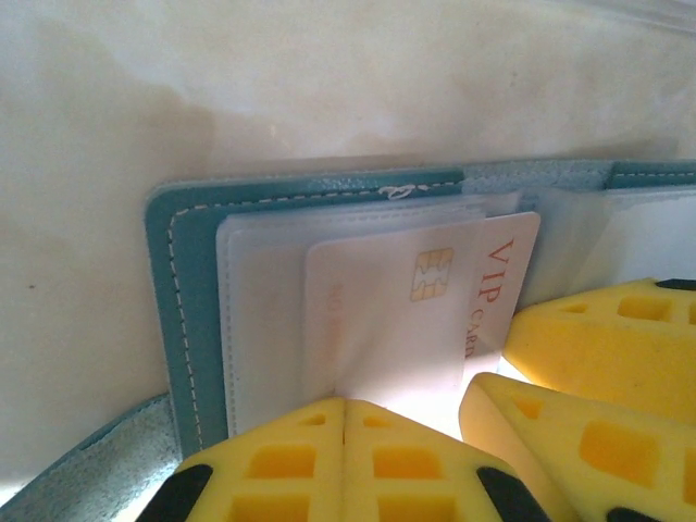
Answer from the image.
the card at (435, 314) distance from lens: 9.2 centimetres
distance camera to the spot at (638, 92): 9.7 centimetres
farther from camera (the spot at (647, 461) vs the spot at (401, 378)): the spot at (401, 378)
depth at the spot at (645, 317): 10.3 centimetres
